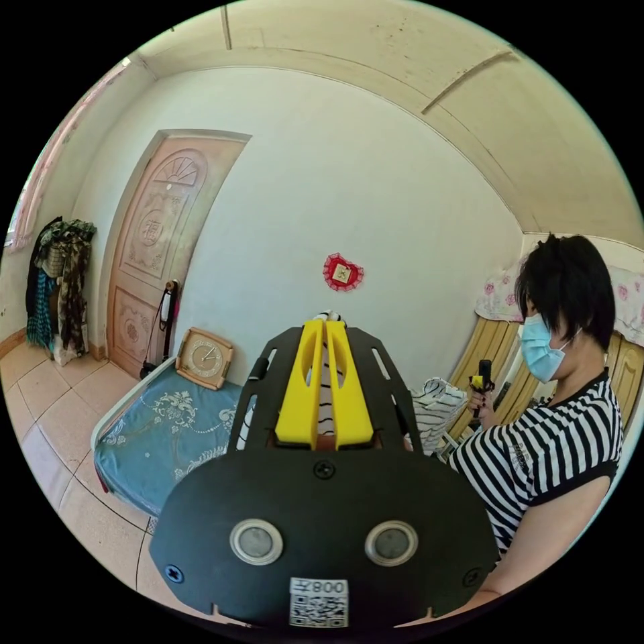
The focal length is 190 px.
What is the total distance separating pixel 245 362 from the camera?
157.6cm

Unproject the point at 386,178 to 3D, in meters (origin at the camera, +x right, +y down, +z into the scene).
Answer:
(0.525, -1.285, 1.278)

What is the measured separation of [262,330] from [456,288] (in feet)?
6.411

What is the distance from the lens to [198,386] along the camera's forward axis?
4.457 feet

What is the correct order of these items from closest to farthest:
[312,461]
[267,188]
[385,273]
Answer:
1. [312,461]
2. [267,188]
3. [385,273]

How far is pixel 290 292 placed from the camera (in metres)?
1.469

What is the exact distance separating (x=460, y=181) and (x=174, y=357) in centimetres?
337.6

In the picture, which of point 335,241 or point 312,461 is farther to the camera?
point 335,241

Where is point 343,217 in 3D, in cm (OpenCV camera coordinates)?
(14.1, -87.9, 134.8)

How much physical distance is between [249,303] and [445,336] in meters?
1.964

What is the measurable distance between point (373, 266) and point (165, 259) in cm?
180.2

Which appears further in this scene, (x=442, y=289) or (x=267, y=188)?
(x=442, y=289)

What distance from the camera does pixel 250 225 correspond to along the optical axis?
125.4 centimetres

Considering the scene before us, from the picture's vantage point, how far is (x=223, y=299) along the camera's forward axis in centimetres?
138.4

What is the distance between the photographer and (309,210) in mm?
1293

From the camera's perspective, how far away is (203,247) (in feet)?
4.033

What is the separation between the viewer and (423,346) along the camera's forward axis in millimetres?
1790

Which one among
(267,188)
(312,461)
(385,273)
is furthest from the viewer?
(385,273)

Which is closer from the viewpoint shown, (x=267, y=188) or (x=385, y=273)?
(x=267, y=188)

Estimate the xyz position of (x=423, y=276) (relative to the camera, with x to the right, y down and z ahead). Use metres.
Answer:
(0.912, -0.475, 1.589)

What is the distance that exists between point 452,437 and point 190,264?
3.035 meters

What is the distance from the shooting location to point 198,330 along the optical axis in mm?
1383

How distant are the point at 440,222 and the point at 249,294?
1.872 metres
